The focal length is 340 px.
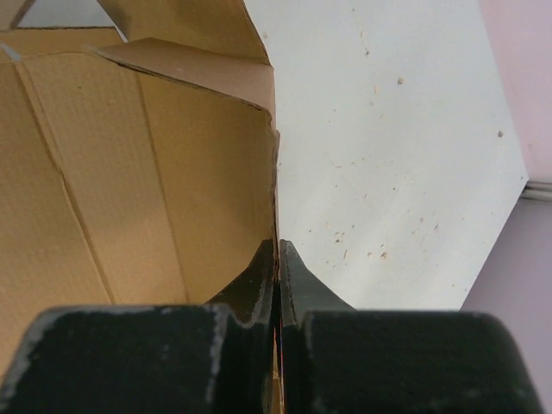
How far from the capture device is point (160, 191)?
22.9 centimetres

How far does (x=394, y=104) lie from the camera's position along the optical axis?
374 millimetres

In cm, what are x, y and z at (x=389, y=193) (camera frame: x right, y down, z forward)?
(12.9, -1.9, 39.7)

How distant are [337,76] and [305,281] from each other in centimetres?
27.5

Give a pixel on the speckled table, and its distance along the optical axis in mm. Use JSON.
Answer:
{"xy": [388, 172], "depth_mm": 389}

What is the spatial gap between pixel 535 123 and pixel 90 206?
24.86 inches

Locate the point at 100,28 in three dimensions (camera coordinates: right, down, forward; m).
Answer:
(-0.110, -0.111, 0.204)

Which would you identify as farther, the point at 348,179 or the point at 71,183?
the point at 348,179

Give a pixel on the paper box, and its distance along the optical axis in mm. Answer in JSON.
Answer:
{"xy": [129, 172], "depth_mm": 211}

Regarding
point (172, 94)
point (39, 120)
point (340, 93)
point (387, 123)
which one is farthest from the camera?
point (387, 123)

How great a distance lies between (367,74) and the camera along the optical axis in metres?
0.344

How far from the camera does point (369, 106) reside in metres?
0.353

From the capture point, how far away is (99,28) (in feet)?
0.669

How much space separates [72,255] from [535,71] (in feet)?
1.946

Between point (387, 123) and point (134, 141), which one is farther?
point (387, 123)

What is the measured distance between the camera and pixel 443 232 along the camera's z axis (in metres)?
0.480

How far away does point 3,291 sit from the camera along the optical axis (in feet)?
0.604

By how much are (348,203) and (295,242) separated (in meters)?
0.077

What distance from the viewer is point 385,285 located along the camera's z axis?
1.388 ft
